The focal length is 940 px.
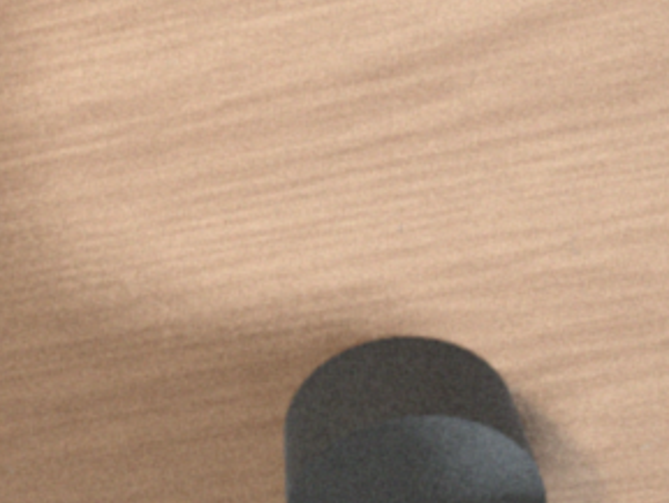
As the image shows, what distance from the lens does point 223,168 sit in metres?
0.14

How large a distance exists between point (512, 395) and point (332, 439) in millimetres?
40

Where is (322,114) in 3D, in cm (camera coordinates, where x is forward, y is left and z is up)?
(14.2, 0.2, 2.0)

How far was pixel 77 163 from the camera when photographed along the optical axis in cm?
14.3

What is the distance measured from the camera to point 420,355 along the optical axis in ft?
0.52

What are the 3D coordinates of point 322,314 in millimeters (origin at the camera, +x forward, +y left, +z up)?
(159, 2, -11)

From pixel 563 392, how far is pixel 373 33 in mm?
75

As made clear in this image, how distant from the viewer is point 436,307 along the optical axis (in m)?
0.16

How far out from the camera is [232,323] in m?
0.16

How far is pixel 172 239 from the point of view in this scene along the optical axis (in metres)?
0.15

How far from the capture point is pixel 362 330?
0.16 metres

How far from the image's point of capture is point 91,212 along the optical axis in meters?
0.15

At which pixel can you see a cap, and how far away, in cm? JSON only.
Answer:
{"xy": [408, 474], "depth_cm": 14.9}
